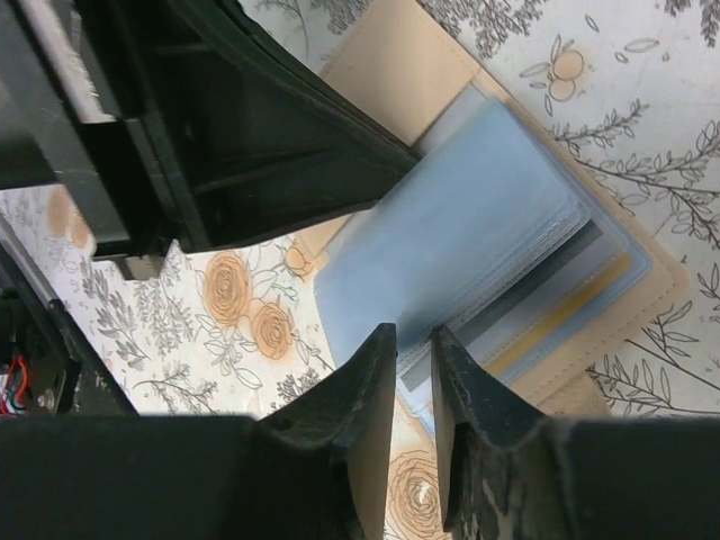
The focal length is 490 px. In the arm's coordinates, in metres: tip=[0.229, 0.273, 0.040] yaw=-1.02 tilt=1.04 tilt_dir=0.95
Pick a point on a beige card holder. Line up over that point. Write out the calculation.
Beige card holder: pixel (402, 68)
Going straight down, the gripper lands at: (412, 335)
Gap right in the picture ~ -0.026 m
Gap up in the picture ~ 0.104 m
Picture right, in the arm's axes = (cos(yaw), sin(yaw)) = (cos(-1.02), sin(-1.02)) = (0.523, -0.852)
Picture up, in the arm's axes = (-sin(yaw), cos(yaw)) = (0.852, 0.523)
Move = gap right * picture right + gap up * picture up = -0.026 * (0.523, -0.852) + 0.104 * (0.852, 0.523) = (0.075, 0.077) m
Target = tip + move = (0.229, 0.273) + (0.075, 0.077) = (0.304, 0.350) m
Length of the move = sqrt(0.075**2 + 0.077**2) = 0.107 m
Lined up to begin with (within 0.02 m)? 0.107 >= 0.02, so no
